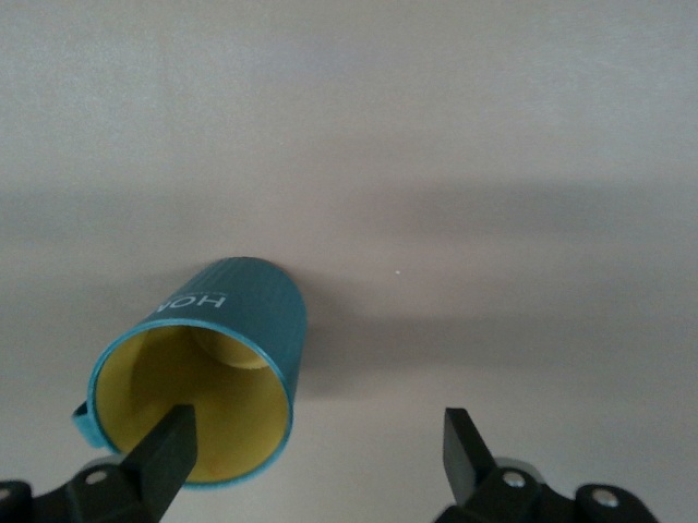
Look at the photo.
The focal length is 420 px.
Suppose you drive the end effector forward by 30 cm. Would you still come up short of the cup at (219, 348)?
No.

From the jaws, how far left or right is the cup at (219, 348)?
Left: 7.3 cm.

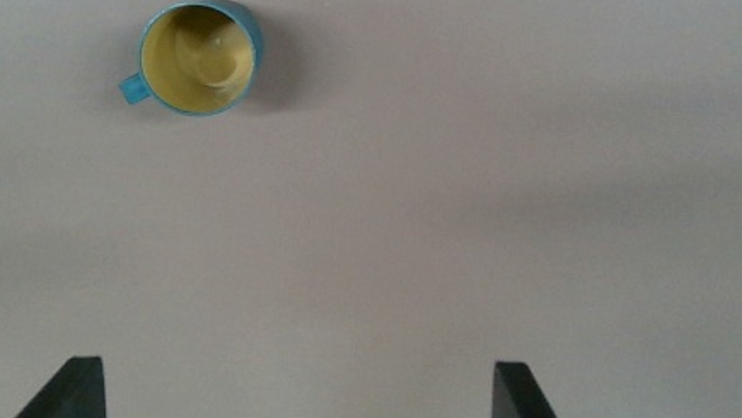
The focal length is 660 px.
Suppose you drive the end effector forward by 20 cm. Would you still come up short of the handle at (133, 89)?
Yes.

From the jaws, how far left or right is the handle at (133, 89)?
Left: 14.6 cm.

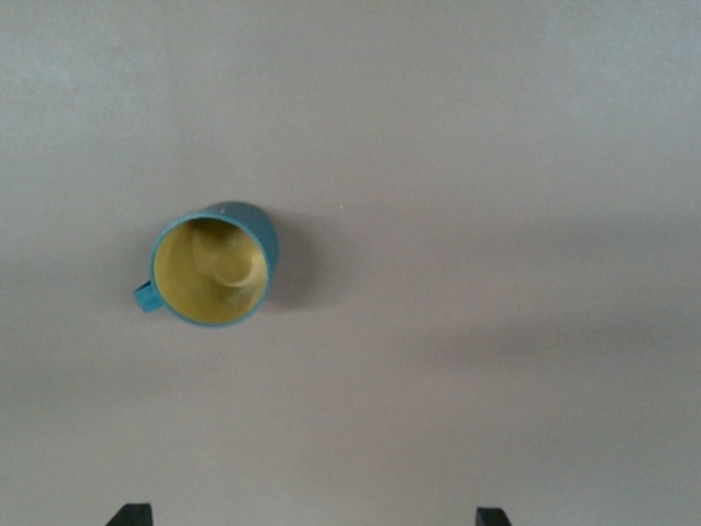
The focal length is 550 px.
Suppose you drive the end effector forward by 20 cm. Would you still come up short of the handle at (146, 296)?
Yes.

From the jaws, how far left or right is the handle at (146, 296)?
Left: 14.2 cm.

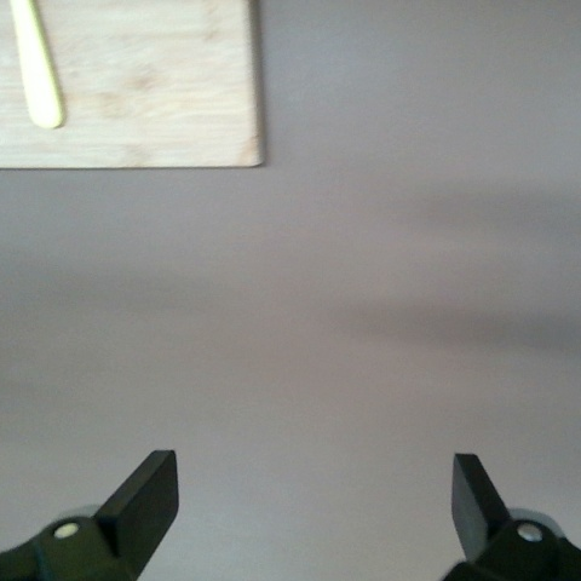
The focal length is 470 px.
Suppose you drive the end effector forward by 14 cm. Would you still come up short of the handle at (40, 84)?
Yes.

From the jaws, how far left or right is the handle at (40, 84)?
Left: 22.1 cm.

